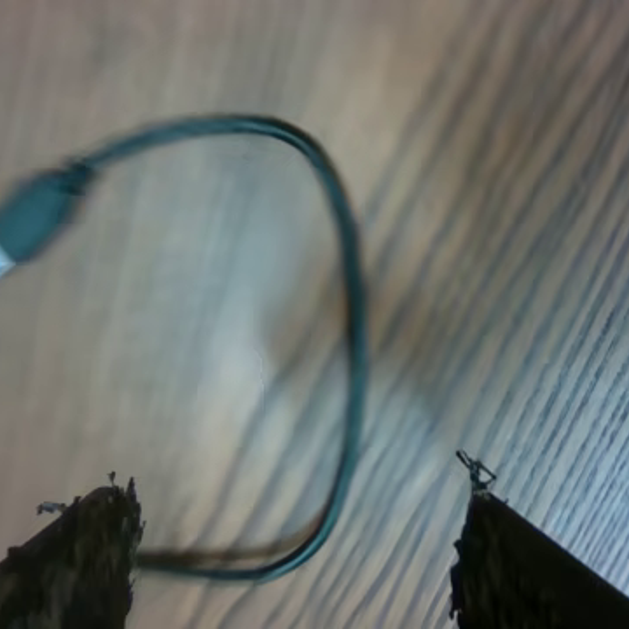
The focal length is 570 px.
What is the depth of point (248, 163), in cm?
15.2
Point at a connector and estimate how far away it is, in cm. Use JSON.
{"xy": [16, 229], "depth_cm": 16.6}
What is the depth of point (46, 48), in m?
0.15
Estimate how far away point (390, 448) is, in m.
0.16
